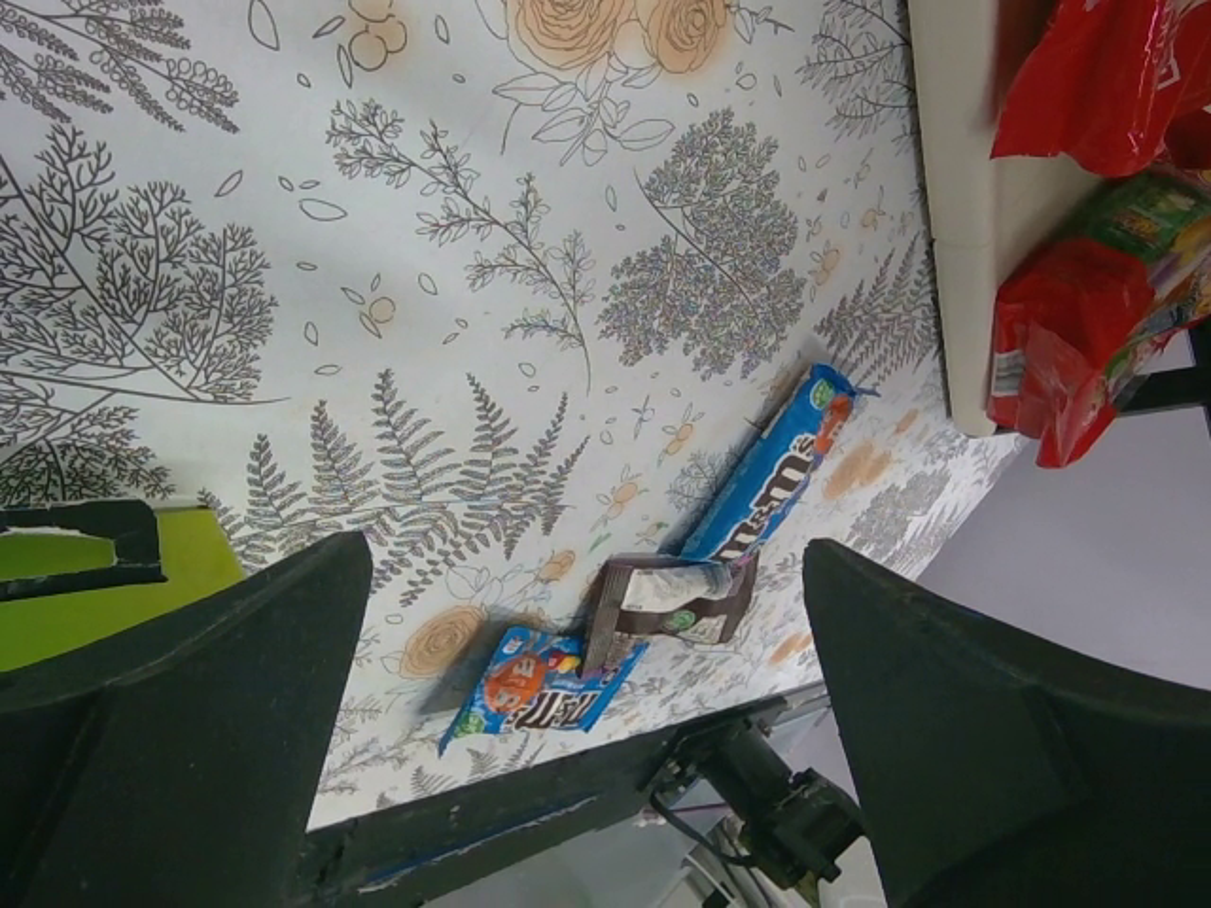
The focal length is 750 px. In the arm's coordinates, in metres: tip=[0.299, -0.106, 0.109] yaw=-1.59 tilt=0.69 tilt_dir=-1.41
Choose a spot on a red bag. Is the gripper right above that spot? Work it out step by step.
Red bag: at (1111, 93)
Where the gripper would land: (374, 346)
Offset right in the image ≈ 0.229 m
Offset up in the image ≈ 0.039 m
Image right, in the arm's axes = (cos(yaw), sin(yaw)) = (cos(-1.59), sin(-1.59)) = (-0.019, -1.000)
Image up, in the arm's axes = (-sin(yaw), cos(yaw)) = (1.000, -0.019)
Move = offset right × image right + offset up × image up = 0.229 × (-0.019, -1.000) + 0.039 × (1.000, -0.019) = (0.035, -0.230) m
New position = tip + move = (0.299, -0.106) + (0.035, -0.230) = (0.334, -0.336) m
Distance to move = √(0.035² + (-0.230)²) = 0.233 m
Lined up (within 0.02 m)? 0.233 ≥ 0.02, so no
